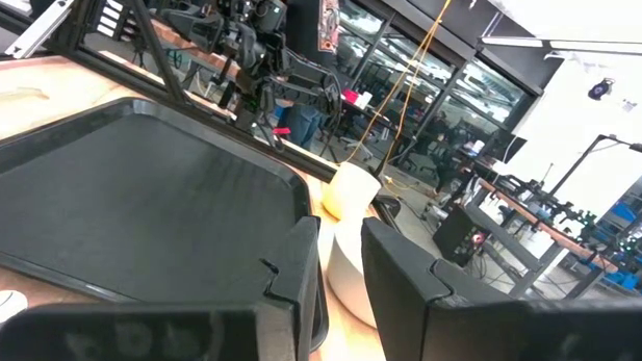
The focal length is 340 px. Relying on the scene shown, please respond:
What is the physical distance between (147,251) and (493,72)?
4.995 metres

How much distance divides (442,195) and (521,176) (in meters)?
0.880

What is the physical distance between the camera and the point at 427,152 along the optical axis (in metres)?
4.625

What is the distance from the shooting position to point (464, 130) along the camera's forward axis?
458.1cm

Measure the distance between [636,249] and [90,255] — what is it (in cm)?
401.1

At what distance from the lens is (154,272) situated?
0.993 feet

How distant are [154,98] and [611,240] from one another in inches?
135.97

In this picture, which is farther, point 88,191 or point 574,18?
point 574,18

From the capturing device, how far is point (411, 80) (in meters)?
4.380

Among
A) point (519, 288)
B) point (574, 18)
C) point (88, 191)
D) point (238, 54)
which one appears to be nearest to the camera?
point (88, 191)

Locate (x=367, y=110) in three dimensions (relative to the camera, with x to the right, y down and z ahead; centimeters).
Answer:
(57.0, -85.2, 416.3)

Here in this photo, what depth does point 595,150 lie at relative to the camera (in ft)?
11.078

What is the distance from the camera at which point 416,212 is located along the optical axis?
4.038 metres

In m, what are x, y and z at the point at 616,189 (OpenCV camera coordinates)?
(2.917, 0.093, 3.378)

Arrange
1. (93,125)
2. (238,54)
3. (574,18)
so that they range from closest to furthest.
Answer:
(93,125)
(238,54)
(574,18)

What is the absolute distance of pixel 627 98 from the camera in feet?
11.701

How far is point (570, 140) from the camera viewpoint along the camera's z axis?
382.6 cm

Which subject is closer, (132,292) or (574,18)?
(132,292)

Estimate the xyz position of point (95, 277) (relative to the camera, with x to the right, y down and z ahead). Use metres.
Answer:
(-0.180, 0.077, 0.266)

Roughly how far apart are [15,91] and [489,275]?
356.2 cm

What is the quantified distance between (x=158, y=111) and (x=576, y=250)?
315.4 cm

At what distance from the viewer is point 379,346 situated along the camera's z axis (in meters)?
0.380
